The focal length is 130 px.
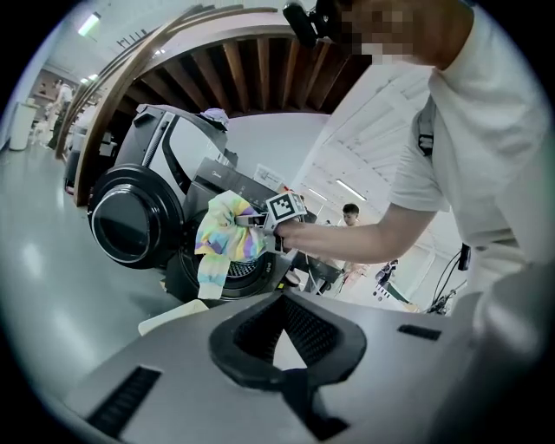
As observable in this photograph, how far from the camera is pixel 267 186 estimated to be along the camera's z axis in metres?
0.678

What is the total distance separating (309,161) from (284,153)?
606 millimetres

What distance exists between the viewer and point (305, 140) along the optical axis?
1.849 m

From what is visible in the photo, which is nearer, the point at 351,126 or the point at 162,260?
the point at 162,260

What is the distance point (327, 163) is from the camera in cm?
360.4

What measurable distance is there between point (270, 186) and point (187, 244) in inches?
20.66

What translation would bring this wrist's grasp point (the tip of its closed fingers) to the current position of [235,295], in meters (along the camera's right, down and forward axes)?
(-0.243, 0.334, 0.528)

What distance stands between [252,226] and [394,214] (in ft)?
1.148

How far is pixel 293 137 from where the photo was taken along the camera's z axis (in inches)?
71.47

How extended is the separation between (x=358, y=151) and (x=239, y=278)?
313.0cm

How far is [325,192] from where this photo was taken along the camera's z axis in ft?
18.433

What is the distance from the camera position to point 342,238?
27.9 centimetres

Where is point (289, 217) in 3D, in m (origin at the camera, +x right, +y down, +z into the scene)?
(0.024, -0.016, 0.307)

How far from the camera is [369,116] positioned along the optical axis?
135.9cm

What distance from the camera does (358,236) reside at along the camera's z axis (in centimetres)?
26.5

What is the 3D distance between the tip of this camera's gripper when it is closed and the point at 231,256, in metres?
0.277

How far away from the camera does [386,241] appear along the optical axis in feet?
0.752

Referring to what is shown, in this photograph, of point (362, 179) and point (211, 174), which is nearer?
point (211, 174)

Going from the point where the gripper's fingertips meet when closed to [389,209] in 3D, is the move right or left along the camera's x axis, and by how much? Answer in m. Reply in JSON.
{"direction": "right", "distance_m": 0.244}

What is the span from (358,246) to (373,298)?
3107 millimetres

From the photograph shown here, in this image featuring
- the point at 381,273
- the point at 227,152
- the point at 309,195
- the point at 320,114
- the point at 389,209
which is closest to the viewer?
the point at 389,209

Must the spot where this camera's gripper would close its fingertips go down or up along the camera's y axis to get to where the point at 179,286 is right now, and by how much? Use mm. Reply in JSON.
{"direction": "down", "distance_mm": 318}

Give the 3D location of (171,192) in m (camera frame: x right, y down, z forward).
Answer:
(-0.440, -0.130, 0.439)

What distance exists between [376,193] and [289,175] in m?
3.139

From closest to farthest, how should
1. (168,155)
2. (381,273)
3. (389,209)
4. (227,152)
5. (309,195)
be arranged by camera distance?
(389,209), (168,155), (227,152), (381,273), (309,195)

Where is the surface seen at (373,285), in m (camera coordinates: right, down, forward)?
(2.193, 1.443, 2.492)
